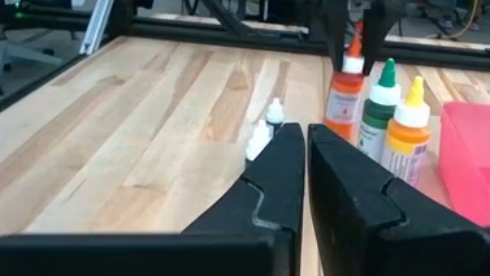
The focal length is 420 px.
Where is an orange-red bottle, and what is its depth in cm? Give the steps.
Position in the image: (347, 78)
Edges: (332, 78), (363, 84)
Apparent size = √((363 − 332)² + (84 − 78)²) = 32 px
Physical size ≈ 3.2 cm
Distance from the camera = focal length × physical size / apparent size = 420 × 3.2 / 32 = 42.0 cm
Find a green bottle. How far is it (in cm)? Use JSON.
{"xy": [385, 91], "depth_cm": 38.0}
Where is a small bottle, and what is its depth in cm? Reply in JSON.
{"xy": [276, 110], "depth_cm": 45.5}
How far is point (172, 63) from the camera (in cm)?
66.9
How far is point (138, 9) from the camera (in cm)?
88.5
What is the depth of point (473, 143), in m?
0.443
